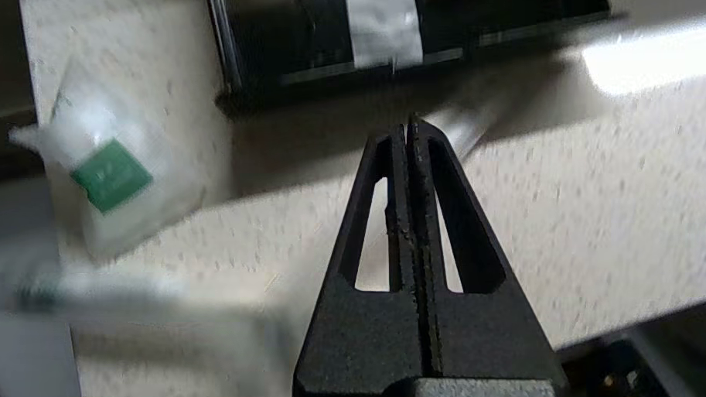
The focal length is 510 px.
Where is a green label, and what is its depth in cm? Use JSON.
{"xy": [110, 177], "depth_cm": 24.0}
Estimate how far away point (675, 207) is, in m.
0.30
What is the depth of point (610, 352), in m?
0.88
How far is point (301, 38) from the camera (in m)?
0.28
